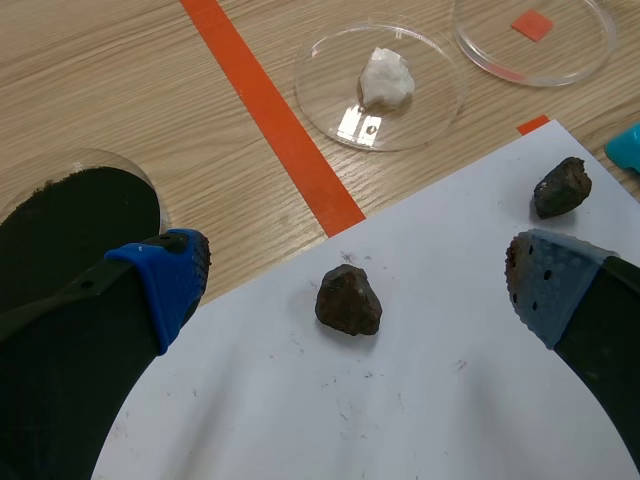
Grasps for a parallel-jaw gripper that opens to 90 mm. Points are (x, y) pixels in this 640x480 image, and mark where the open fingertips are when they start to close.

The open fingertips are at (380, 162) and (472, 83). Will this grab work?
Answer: No

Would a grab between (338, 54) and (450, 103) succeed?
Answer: Yes

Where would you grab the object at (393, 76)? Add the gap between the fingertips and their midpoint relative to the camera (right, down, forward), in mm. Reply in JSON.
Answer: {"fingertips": [[340, 80], [432, 95]], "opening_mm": 50, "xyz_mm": [33, -85, 209]}

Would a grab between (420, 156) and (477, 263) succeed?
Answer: No

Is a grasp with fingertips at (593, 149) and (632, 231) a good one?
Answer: No

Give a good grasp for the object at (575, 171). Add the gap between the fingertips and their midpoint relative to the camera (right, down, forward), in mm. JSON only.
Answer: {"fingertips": [[518, 169], [591, 227]], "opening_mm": 41, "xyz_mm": [106, -23, 180]}

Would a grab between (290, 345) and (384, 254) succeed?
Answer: Yes

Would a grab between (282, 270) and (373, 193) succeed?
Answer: No

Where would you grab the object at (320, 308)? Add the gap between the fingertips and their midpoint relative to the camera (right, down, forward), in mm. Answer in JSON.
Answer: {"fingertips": [[292, 291], [409, 318]], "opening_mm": 49, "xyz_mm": [11, 24, 160]}

